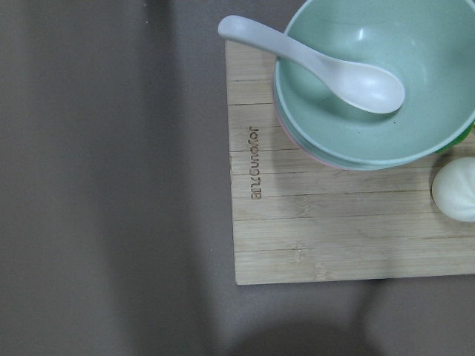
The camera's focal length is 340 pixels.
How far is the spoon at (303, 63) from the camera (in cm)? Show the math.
Actual span ≈ 15.2 cm
Edge pixels: (218, 31), (402, 100)
Apparent span = √((402 - 218)² + (100 - 31)²) = 197 px
Distance from the camera = focal length × actual span / apparent span = 340 × 15.2 / 197 = 26.2 cm
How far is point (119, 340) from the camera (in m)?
0.354
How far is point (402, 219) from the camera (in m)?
0.342
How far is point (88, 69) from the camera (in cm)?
34.4
